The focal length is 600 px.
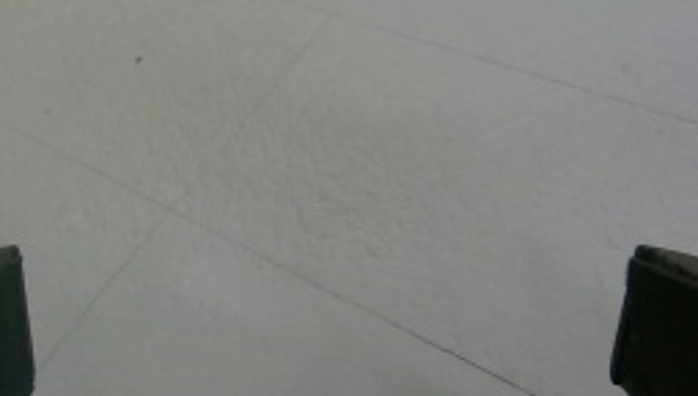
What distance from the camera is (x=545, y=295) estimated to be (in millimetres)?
153

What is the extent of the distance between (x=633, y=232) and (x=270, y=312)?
95mm

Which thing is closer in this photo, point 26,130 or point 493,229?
point 493,229

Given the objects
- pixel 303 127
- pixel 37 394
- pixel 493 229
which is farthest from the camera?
pixel 303 127

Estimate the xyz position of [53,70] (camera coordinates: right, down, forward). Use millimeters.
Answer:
(-106, -46, 204)

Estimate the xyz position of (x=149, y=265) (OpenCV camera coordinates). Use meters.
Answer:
(-0.055, 0.019, 0.159)

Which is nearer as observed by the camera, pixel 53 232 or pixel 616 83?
pixel 53 232

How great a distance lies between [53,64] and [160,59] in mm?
41

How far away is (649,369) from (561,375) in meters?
0.053

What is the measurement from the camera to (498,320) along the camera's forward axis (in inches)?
5.89

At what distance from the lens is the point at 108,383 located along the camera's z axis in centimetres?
14.0

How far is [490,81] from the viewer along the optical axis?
0.638 feet

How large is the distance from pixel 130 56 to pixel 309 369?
13.1cm

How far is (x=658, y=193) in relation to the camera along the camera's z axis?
0.559 ft

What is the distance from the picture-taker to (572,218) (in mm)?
166

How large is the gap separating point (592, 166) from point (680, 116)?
0.032 m

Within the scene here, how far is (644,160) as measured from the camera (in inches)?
6.95

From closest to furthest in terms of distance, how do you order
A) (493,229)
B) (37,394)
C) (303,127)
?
(37,394)
(493,229)
(303,127)

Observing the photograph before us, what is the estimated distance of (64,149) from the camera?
0.183 m

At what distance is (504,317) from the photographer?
15.0 centimetres

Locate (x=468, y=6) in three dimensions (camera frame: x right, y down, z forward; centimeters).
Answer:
(3.9, -6.5, 21.4)

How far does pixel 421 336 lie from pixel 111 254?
87mm

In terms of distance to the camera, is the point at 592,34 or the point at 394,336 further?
the point at 592,34
